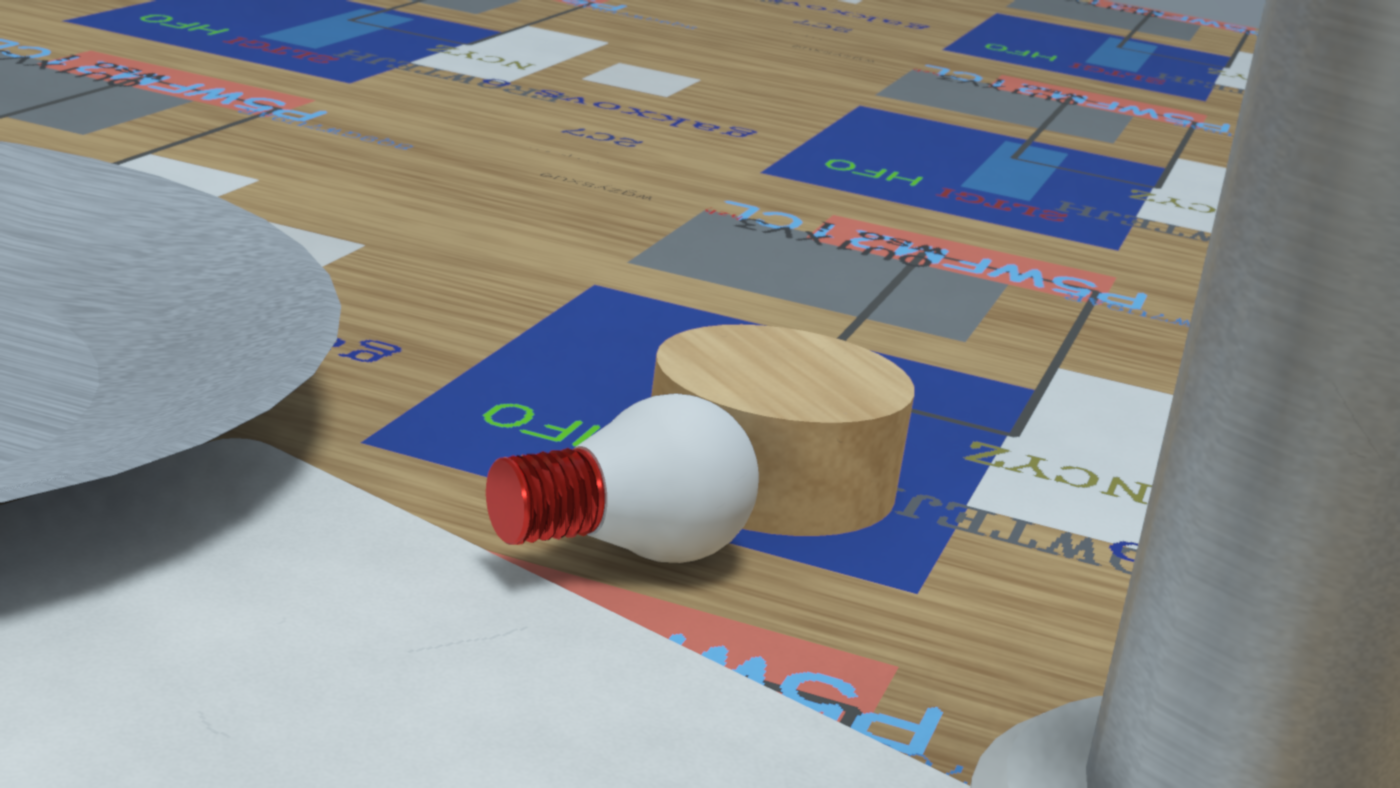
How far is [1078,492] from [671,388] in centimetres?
10.2

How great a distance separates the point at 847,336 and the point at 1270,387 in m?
0.30

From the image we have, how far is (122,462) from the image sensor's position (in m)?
0.34

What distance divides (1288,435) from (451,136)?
0.47 metres

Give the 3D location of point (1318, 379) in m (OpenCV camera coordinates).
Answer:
(0.068, -0.002, 0.217)

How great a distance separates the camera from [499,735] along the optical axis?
1.043ft

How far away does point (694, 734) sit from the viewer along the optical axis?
1.070 ft

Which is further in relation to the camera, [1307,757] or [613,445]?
[613,445]

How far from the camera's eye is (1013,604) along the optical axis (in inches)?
15.26

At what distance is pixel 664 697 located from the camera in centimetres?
33.6

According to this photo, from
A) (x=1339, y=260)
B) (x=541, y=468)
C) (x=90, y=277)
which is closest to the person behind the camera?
(x=1339, y=260)

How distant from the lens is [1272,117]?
21.9 cm

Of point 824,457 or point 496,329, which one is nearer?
point 824,457

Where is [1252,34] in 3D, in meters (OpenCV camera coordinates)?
(0.304, -0.198, 1.081)

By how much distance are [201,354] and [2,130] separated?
220 millimetres

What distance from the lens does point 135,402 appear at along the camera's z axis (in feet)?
1.32

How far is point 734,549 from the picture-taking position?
39.4 centimetres
